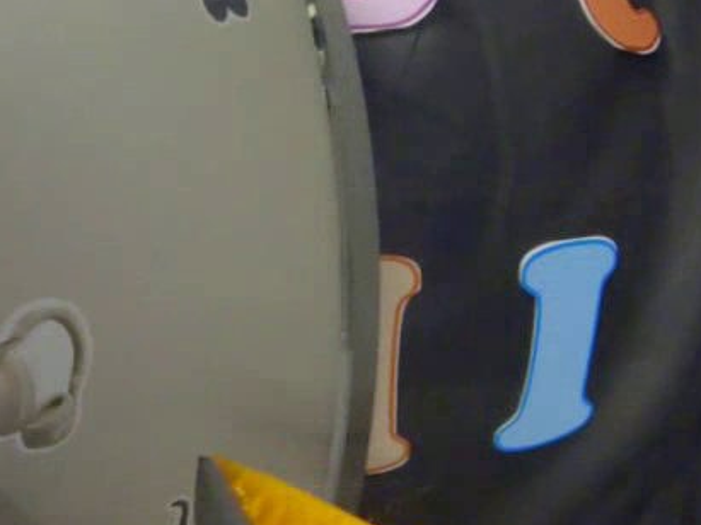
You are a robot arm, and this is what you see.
<question>Camera-to-spot at pixel (60, 120) range? [millimeters] Just the number.</question>
<answer>141</answer>
<question>Camera-to-spot at pixel (249, 109) range? [millimeters] Just the number.</question>
<answer>227</answer>
<question>Camera-to-spot at pixel (515, 142) range? [millimeters] Just the number.</question>
<answer>608</answer>
<question>Camera-to-spot at pixel (140, 140) range? [millimeters] Just the number.</question>
<answer>171</answer>
